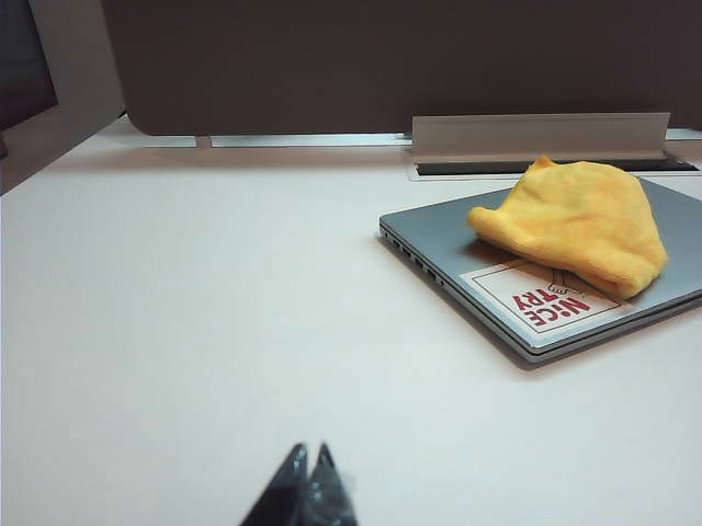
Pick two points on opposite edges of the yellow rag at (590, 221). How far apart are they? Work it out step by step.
Actual span: about 14.2 cm
Edges: (513, 188), (665, 253)
Span in pixels = sqrt((665 - 513)^2 + (253 - 188)^2) = 165 px
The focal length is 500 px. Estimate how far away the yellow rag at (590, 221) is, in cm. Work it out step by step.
Depth = focal length * actual span / span in pixels = 500 * 14.2 / 165 = 43.0 cm
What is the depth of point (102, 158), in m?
0.730
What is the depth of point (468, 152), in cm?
73.2
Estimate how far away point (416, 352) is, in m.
0.350
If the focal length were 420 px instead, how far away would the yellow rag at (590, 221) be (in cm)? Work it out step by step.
Depth = focal length * actual span / span in pixels = 420 * 14.2 / 165 = 36.1 cm
